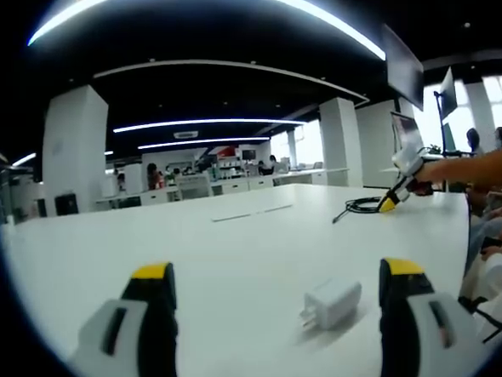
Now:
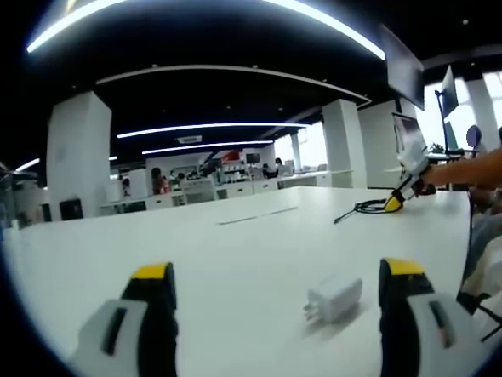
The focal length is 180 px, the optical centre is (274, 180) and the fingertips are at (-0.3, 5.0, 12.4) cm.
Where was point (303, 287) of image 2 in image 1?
[299, 289]
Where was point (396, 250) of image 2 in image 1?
[394, 251]
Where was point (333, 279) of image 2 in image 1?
[329, 283]
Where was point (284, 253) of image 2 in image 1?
[279, 253]
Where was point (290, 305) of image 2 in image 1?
[287, 308]
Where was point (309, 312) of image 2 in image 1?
[305, 318]
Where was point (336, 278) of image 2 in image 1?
[333, 282]
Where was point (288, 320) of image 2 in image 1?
[285, 324]
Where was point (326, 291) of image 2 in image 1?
[322, 296]
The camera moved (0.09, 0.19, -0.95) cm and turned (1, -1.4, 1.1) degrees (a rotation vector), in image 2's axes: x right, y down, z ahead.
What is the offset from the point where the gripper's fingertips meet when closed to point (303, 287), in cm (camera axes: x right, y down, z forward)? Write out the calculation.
In image 1: (299, 289)
Lens distortion: too large to triangulate
Depth by eye ~ 19.5 cm
Right of the camera ~ 3.6 cm
Down from the camera ~ 13.4 cm
From the fingertips = (right, down, depth) - fingertips = (3.6, 13.4, 19.5) - (-0.3, 5.0, 12.4) = (3.9, 8.4, 7.1) cm
Would the fingertips close on that exact spot? no
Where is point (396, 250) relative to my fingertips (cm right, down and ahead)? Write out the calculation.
In image 1: (394, 251)
Lens distortion: too large to triangulate
Depth by eye ~ 22.5 cm
Right of the camera ~ 19.7 cm
Down from the camera ~ 11.3 cm
From the fingertips = (right, down, depth) - fingertips = (19.7, 11.3, 22.5) - (-0.3, 5.0, 12.4) = (20.0, 6.3, 10.1) cm
Would the fingertips close on that exact spot? no
